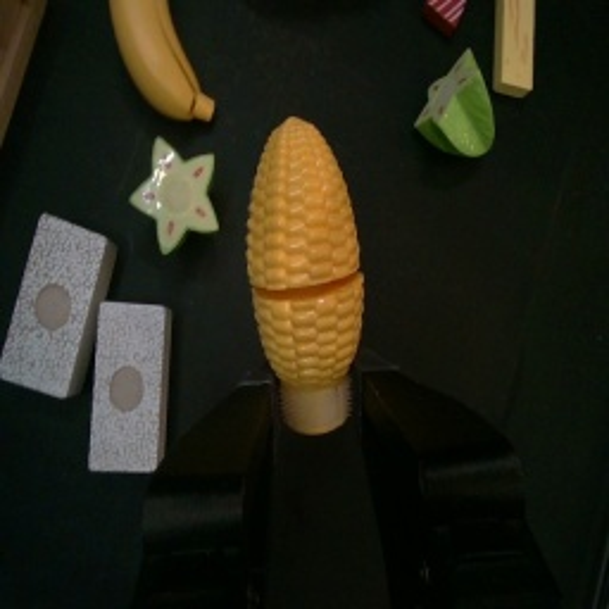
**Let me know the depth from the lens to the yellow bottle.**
Yellow bottle not found.

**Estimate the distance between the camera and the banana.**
0.236 meters.

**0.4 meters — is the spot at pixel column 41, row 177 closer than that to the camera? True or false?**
True.

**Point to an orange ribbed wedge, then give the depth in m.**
Not found.

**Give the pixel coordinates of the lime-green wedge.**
column 460, row 108

